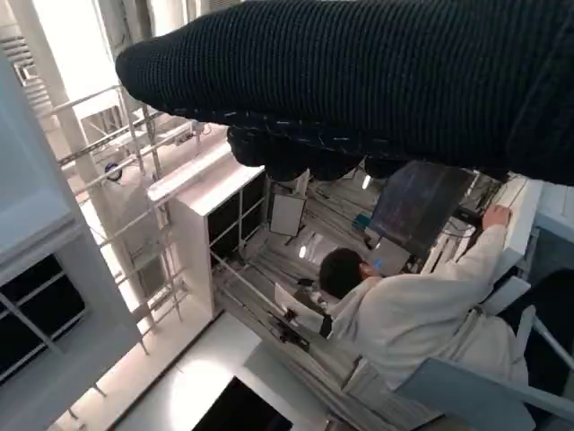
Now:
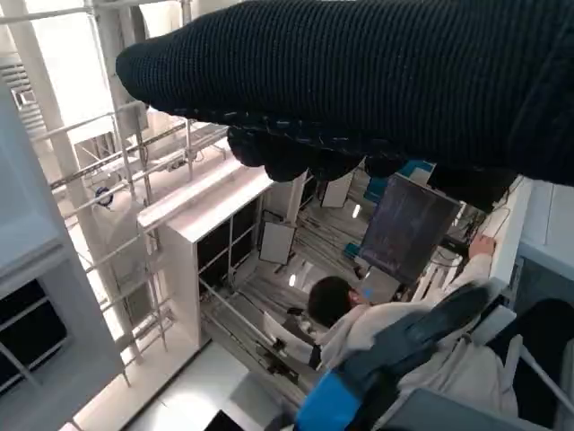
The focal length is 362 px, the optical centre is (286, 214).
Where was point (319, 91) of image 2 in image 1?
on the gripper
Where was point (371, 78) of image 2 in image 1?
on the gripper
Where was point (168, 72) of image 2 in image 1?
on the gripper
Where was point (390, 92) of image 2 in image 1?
on the gripper
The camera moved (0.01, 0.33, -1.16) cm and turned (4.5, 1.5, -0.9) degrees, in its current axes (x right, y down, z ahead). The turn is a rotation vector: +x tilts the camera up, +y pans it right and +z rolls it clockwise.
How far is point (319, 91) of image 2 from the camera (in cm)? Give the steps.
Same point in image 1: it moves with the camera, so can't triangulate
Depth ≈ 6.6 cm
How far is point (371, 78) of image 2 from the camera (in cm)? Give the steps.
Same point in image 1: it moves with the camera, so can't triangulate
Depth ≈ 6.2 cm
